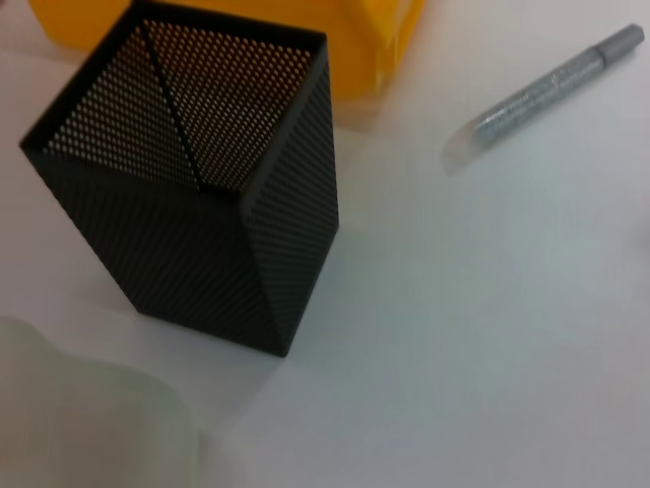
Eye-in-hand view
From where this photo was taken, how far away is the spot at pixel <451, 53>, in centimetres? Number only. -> 34.2
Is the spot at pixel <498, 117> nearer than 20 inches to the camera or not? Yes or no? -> yes
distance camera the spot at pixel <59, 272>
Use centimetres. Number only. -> 28.2
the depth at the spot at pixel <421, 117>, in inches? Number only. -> 12.6
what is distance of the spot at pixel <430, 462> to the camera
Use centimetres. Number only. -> 22.8
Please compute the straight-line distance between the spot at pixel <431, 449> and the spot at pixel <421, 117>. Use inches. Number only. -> 6.6
